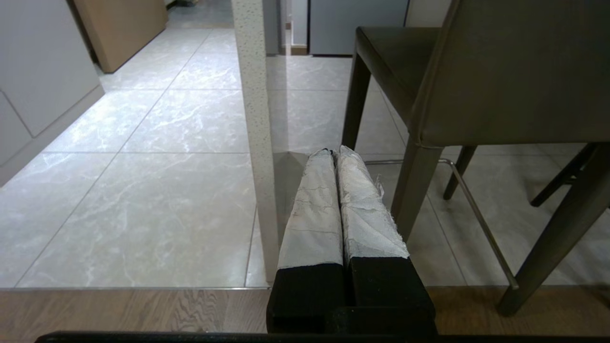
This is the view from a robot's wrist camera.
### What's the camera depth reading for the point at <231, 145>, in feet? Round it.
4 feet.

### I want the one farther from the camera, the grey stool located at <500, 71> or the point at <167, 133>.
The point at <167, 133>.

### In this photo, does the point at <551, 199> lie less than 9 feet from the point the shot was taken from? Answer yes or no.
Yes.

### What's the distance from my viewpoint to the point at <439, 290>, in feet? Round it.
3 feet.

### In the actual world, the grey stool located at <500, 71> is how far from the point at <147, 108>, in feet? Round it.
5 feet.

